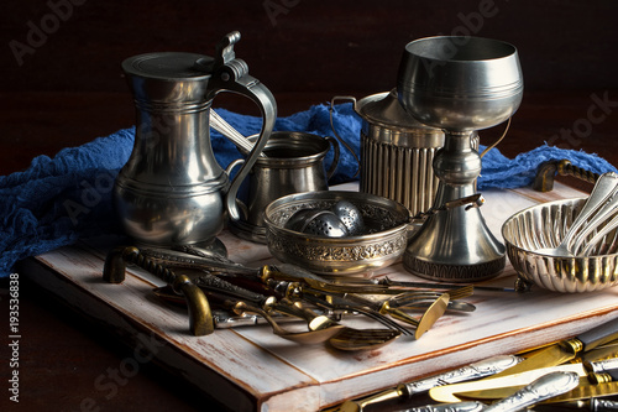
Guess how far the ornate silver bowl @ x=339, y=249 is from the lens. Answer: Approx. 123.9 centimeters.
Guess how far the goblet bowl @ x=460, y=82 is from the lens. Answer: Approx. 122.7 centimeters.
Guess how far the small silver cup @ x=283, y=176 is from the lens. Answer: Approx. 137.3 centimeters.
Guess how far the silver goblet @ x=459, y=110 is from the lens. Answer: Approx. 123.8 centimeters.
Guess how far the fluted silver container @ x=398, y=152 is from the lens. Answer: Approx. 136.9 centimeters.
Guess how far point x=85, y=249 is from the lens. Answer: Approx. 135.0 centimeters.
